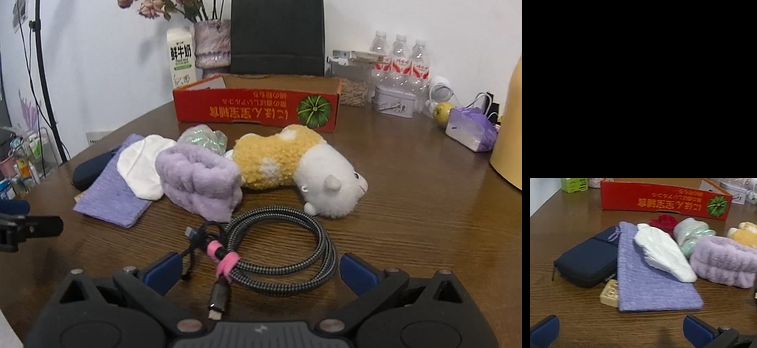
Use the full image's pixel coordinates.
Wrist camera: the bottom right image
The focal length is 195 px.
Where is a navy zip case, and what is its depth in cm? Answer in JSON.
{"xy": [589, 262], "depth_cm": 23.4}
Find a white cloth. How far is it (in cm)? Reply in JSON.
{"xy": [664, 254], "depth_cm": 24.6}
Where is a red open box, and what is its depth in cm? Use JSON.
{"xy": [664, 201], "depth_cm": 42.8}
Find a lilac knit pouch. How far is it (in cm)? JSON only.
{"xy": [649, 283], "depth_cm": 23.3}
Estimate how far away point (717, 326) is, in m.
0.190
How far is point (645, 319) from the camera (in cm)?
19.9
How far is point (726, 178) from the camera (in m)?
0.646
